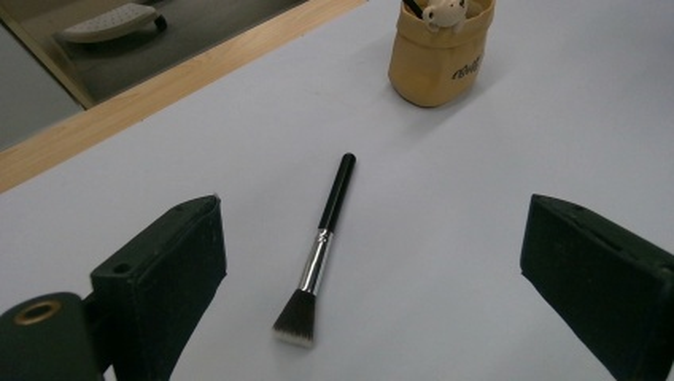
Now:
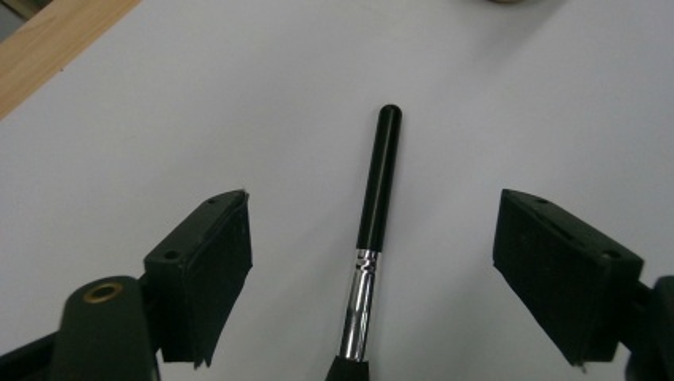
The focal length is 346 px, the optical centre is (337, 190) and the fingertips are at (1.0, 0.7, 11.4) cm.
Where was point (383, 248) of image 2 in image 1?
[336, 234]
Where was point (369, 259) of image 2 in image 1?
[325, 235]
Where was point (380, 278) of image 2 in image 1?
[332, 252]
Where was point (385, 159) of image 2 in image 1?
[342, 182]
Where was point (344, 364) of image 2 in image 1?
[299, 295]
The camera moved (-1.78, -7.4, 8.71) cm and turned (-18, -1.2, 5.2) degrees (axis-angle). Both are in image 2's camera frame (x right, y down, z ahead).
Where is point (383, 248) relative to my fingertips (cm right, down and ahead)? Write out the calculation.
In image 1: (336, 234)
Lens distortion: small
With the camera's turn undone = (336, 234) rotated by (18, 1.2, -5.2) degrees = (342, 124)
Parallax in y = 124 - 248 = -124 px
Pixels from centre = 124 - 190 = -66 px
Depth = (focal length * move down - pixels from centre * move ahead) / parallax = (346 * (-7.4) - (-66) * 8.71) / (-124) = (-2560.4 - (-574.86)) / (-124) = -1985.54 / (-124) = 16.0 cm
Right of the camera = (x - centre x) * depth / focal length = (383 - 337) * 16.0 / 346 = 2.1 cm
Down from the camera = (y - centre y) * depth / focal length = (248 - 190) * 16.0 / 346 = 2.7 cm
Offset = (right, down, depth) - fingertips = (2.1, 2.7, 16.0) - (1.0, 0.7, 11.4) = (1.1, 2.0, 4.6) cm
Between the fingers? no
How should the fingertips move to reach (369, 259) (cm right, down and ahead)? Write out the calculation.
In image 1: (325, 235)
Lens distortion: small
With the camera's turn undone = (325, 235) rotated by (18, 1.2, -5.2) degrees = (331, 126)
Parallax in y = 126 - 259 = -133 px
Pixels from centre = 126 - 190 = -64 px
Depth = (focal length * move down - pixels from centre * move ahead) / parallax = (346 * (-7.4) - (-64) * 8.71) / (-133) = (-2560.4 - (-557.44)) / (-133) = -2002.96 / (-133) = 15.1 cm
Right of the camera = (x - centre x) * depth / focal length = (369 - 337) * 15.1 / 346 = 1.4 cm
Down from the camera = (y - centre y) * depth / focal length = (259 - 190) * 15.1 / 346 = 3.0 cm
Offset = (right, down, depth) - fingertips = (1.4, 3.0, 15.1) - (1.0, 0.7, 11.4) = (0.4, 2.3, 3.7) cm
Between the fingers? no
